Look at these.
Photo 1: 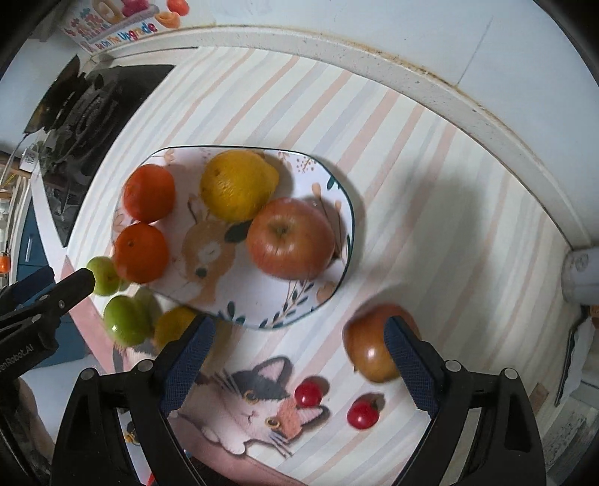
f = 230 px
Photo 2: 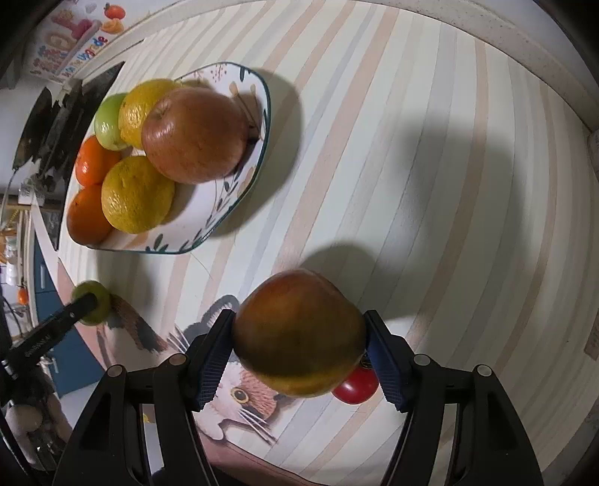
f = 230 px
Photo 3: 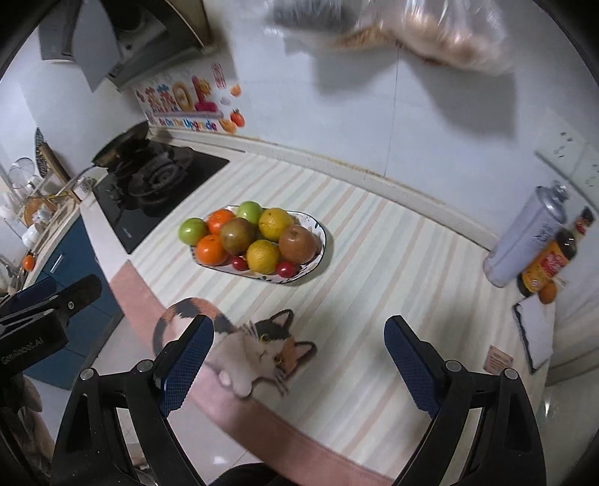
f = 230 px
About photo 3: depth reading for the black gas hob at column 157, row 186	23 in
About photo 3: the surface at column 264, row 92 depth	18 in
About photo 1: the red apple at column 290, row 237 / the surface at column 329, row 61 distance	10 in
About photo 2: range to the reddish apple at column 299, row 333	3 in
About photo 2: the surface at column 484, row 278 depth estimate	5 in
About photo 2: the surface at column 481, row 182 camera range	4 in
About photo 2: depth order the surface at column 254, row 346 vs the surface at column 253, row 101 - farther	The surface at column 253, row 101
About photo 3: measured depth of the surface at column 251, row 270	16 in
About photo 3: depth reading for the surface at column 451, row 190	15 in
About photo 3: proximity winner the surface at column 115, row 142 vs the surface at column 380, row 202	The surface at column 380, row 202
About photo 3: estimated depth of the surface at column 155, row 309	16 in
